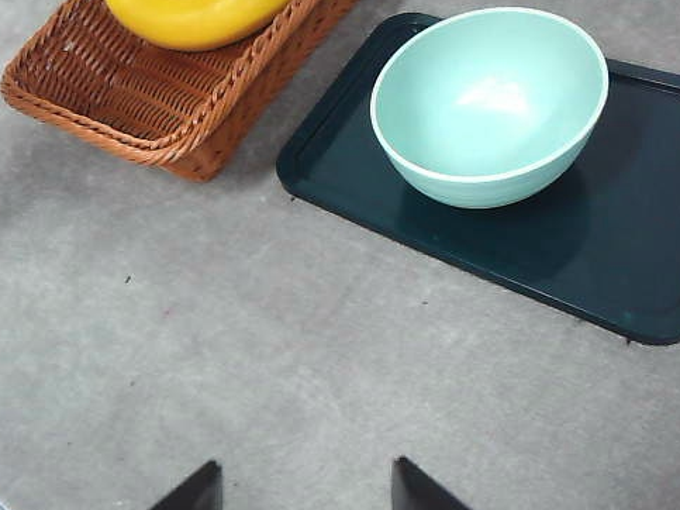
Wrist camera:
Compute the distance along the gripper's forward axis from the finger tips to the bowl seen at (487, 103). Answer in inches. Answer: 12.0 inches
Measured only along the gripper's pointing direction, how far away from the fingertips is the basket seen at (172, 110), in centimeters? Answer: 39.3 centimeters
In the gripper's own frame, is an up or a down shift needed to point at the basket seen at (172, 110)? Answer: Up
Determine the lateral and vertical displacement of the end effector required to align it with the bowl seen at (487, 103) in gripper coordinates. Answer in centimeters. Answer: 11.1 centimeters to the right and 5.9 centimeters up
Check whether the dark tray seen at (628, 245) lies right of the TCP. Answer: Yes
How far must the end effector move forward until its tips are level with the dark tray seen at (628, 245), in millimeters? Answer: 223 millimeters
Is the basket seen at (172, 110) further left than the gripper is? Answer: Yes
